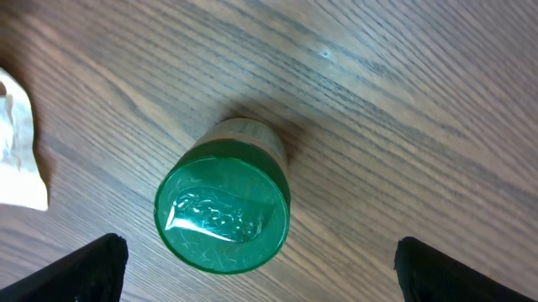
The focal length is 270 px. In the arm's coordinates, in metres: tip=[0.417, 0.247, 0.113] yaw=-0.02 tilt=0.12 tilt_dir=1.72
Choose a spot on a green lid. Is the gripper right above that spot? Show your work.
Green lid: pixel (223, 196)
Going straight down, the gripper lands at: (268, 207)
Gap right in the picture ≈ -0.019 m
Gap up in the picture ≈ 0.006 m
Picture right, in the arm's axes = (cos(yaw), sin(yaw)) = (cos(-0.02), sin(-0.02)) = (1.000, -0.020)
Picture up, in the arm's axes = (-sin(yaw), cos(yaw)) = (0.020, 1.000)
Move = gap right × picture right + gap up × picture up = -0.019 × (1.000, -0.020) + 0.006 × (0.020, 1.000) = (-0.019, 0.006) m
New position = tip + move = (0.417, 0.247) + (-0.019, 0.006) = (0.398, 0.253) m
Distance to move = √((-0.019)² + 0.006²) = 0.01992 m
Lined up (within 0.02 m)? 0.01992 < 0.02, so yes
